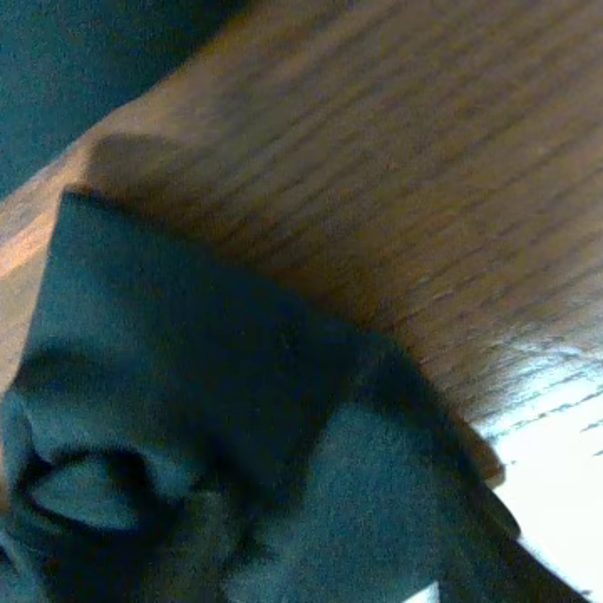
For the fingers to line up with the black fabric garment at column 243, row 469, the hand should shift 1.5 centimetres to the left.
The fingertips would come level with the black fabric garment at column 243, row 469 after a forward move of 1.2 centimetres.
